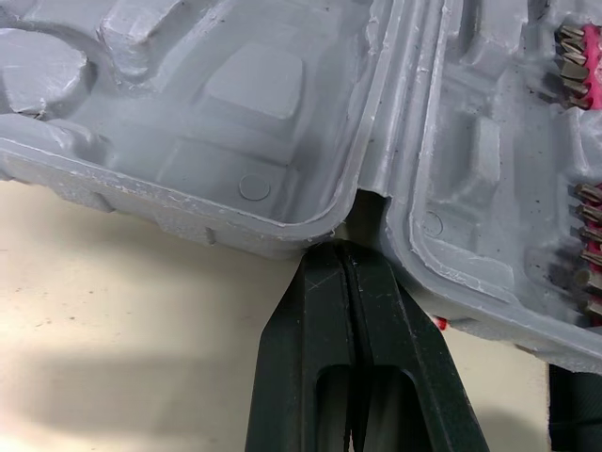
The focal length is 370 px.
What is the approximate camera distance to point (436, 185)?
0.110m

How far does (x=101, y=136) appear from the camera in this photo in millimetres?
101

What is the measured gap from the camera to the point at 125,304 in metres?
0.089

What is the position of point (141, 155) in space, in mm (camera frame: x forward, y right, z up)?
(103, -45, 19)

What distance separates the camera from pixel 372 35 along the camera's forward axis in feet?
0.385

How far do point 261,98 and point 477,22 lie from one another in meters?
0.094

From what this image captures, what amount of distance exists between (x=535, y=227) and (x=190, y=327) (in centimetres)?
10.6

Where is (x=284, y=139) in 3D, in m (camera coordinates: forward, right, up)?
(0.110, -0.006, 0.025)

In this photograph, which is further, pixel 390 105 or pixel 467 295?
pixel 390 105

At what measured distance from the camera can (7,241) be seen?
8.8 centimetres

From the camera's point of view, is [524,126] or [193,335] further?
[524,126]

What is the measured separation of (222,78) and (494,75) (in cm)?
10.0

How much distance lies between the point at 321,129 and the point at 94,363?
0.278 ft

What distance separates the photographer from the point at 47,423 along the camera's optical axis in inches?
3.00

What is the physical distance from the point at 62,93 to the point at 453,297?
10.8 cm

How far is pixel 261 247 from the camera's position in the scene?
86 mm

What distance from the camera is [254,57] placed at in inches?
4.69

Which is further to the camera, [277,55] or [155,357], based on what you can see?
[277,55]

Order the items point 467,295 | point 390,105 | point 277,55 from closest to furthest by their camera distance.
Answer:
point 467,295, point 390,105, point 277,55

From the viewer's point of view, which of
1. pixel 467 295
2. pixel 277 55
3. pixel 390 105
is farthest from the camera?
pixel 277 55

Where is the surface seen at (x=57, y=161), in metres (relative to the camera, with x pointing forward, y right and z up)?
(0.081, -0.054, 0.014)

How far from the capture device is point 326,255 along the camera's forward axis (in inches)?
3.20

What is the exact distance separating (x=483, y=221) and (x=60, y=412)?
119 millimetres
